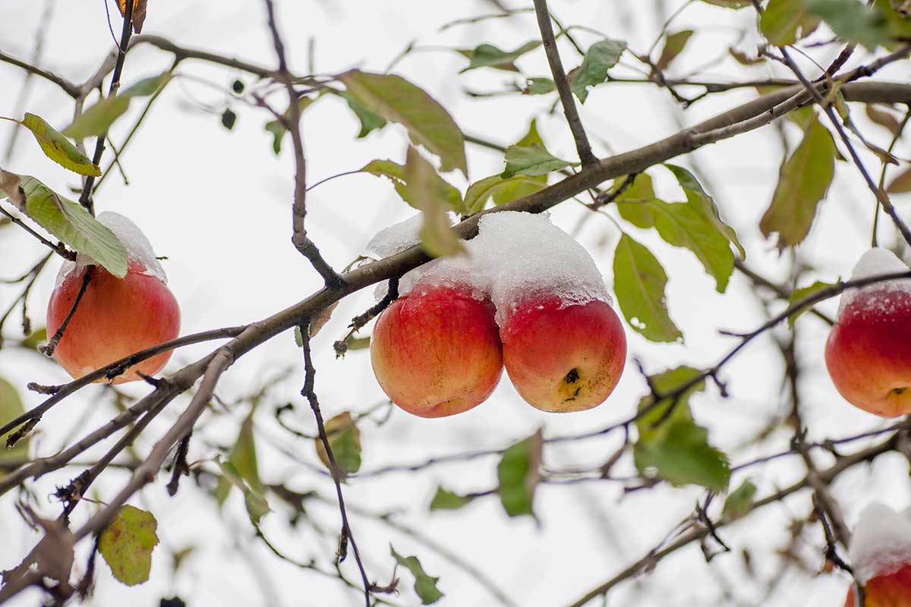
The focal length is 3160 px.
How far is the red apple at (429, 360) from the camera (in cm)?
153.0
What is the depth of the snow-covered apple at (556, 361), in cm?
151.7
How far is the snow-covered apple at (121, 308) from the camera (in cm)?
156.8
